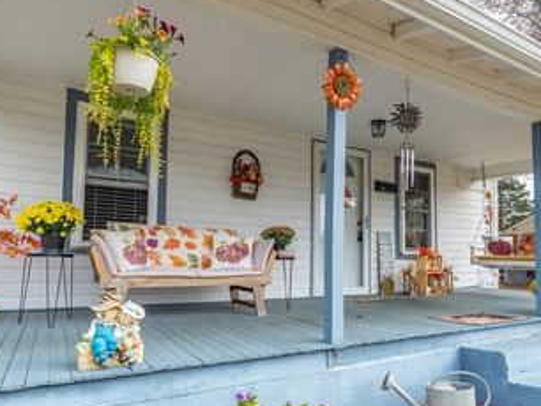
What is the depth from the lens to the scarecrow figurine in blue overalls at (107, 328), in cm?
222.9
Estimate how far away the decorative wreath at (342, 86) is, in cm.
296.9
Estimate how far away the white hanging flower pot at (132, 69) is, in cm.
231.4
